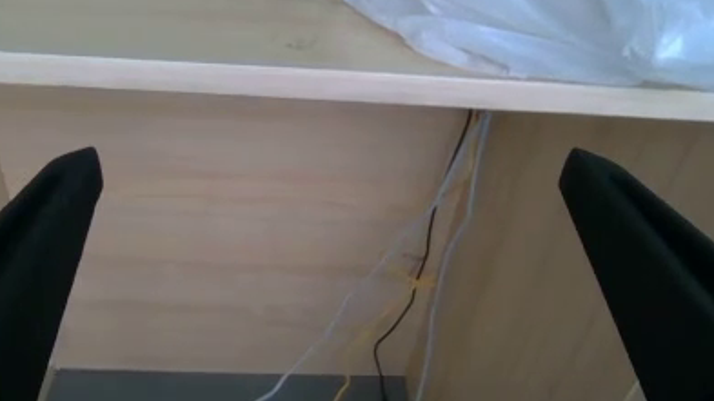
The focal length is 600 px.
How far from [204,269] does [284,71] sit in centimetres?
75.9

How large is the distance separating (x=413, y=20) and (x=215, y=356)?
3.170 ft

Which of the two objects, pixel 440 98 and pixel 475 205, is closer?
pixel 440 98

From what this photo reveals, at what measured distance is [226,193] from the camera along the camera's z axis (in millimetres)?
926

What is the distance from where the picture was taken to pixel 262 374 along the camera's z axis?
46.78 inches

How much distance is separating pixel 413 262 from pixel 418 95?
738 mm

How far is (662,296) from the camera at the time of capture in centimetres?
10.2

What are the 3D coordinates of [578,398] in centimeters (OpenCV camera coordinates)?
(23.5, 21.3, 66.8)

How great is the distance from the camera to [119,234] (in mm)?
949

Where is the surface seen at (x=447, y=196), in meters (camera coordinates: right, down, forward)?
(0.139, -0.005, 0.960)

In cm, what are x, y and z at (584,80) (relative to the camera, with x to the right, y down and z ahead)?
(12.1, -6.5, 33.4)

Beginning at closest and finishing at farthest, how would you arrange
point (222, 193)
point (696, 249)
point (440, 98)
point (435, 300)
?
point (696, 249), point (440, 98), point (222, 193), point (435, 300)

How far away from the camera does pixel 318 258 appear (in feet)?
3.38

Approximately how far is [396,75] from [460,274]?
0.70m

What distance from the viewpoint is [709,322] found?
90mm

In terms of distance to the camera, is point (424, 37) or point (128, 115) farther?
point (128, 115)

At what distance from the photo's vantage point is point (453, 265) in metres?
1.01

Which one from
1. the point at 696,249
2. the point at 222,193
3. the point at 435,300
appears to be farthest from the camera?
the point at 435,300

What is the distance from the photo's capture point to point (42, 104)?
2.591 feet

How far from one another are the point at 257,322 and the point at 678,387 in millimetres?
1062

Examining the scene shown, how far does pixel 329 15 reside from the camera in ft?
1.28

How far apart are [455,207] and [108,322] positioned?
26.37 inches

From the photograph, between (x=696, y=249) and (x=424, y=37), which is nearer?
(x=696, y=249)
